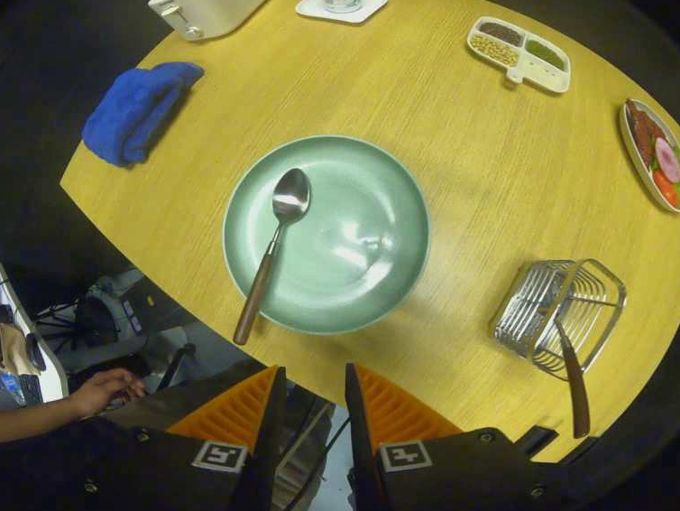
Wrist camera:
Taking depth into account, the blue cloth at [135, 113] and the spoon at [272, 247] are twenty-eight centimetres apart.
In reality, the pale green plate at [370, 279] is twenty centimetres wide.
